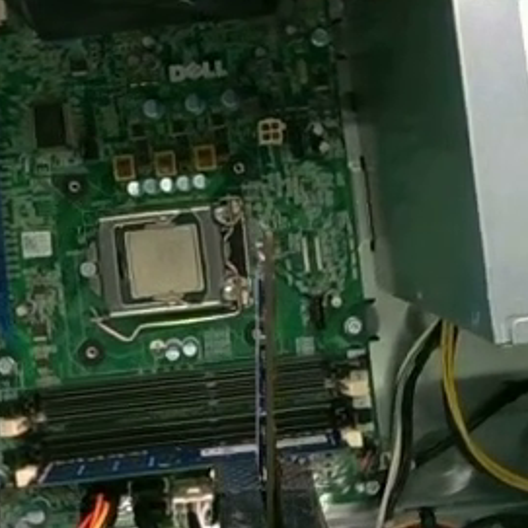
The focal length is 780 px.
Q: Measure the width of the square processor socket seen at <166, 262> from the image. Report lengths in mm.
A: 45 millimeters.
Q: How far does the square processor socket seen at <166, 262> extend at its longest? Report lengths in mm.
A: 65 millimeters.
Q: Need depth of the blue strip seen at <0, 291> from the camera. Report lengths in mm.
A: 338 millimeters.
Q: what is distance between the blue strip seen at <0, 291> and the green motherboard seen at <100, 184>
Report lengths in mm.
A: 64 millimeters.
